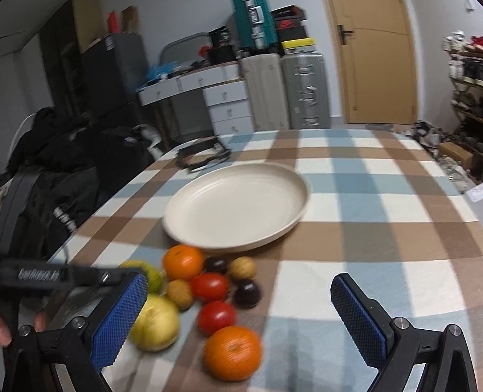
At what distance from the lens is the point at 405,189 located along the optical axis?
277 millimetres

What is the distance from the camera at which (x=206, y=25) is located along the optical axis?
174.1 cm

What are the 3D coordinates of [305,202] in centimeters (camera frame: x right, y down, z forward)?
(7.7, 0.6, 26.0)

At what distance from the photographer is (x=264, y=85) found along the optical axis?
1.603 metres

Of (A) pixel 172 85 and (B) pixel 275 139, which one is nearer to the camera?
(B) pixel 275 139

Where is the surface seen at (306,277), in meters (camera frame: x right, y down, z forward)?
(0.062, 0.077, 0.195)

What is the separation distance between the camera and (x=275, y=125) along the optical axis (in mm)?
1781

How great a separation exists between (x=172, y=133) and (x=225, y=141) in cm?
198.5

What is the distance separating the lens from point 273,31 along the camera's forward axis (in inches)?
55.68

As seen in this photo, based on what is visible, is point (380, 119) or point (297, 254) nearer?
point (297, 254)

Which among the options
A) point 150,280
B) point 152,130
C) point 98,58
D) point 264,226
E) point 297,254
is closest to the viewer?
point 150,280

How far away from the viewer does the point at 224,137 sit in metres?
0.648

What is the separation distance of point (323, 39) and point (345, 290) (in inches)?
92.49

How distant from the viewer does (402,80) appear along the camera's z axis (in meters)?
1.663

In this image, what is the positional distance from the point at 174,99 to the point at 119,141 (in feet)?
5.363

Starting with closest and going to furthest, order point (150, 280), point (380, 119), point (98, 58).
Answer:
point (150, 280) → point (98, 58) → point (380, 119)

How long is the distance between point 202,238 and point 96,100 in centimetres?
241.1

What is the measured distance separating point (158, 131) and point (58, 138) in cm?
166.1

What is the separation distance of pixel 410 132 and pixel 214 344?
84.12 inches

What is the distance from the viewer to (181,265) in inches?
7.75

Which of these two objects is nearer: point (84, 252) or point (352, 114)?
point (84, 252)

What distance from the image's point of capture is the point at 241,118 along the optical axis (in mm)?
1810

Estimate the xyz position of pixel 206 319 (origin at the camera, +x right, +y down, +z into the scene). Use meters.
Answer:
(-0.027, 0.094, 0.150)
